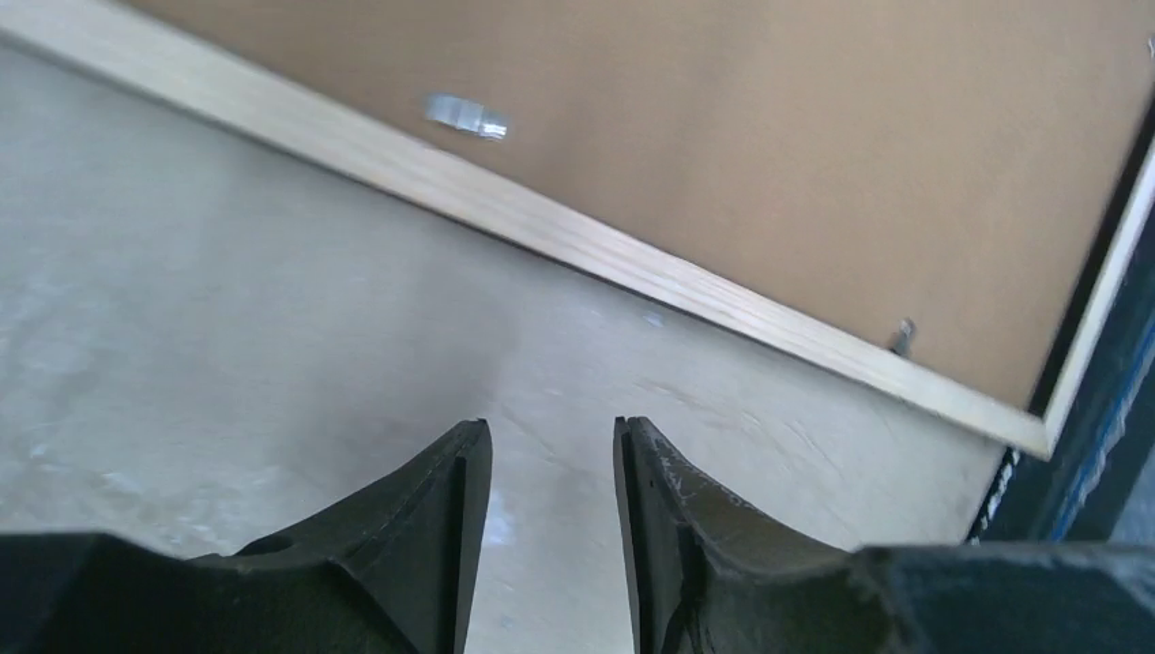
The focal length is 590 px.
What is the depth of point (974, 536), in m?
0.300
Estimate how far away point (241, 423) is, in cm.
15.8
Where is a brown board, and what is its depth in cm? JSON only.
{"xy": [860, 153], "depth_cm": 22.4}
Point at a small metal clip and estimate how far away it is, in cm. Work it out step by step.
Location: (451, 109)
Endpoints: (427, 103), (507, 128)
Apparent span = √((507 − 427)² + (128 − 103)²) = 84 px
True span ≈ 2.3 cm
Distance from the camera = focal length × true span / apparent span = 590 × 2.3 / 84 = 16.2 cm
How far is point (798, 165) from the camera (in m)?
0.214
